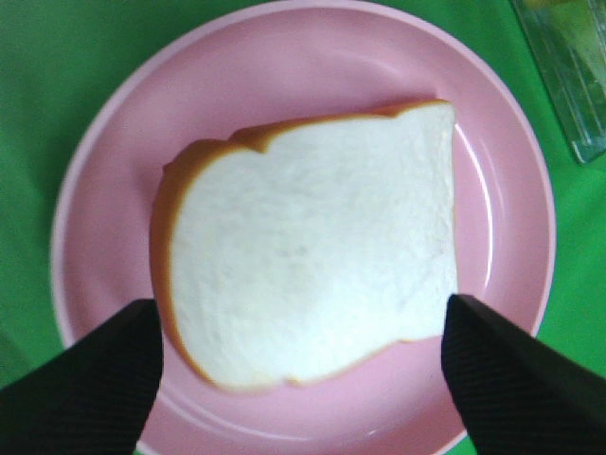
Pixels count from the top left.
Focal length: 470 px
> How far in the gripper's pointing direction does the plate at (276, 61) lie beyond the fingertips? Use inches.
4
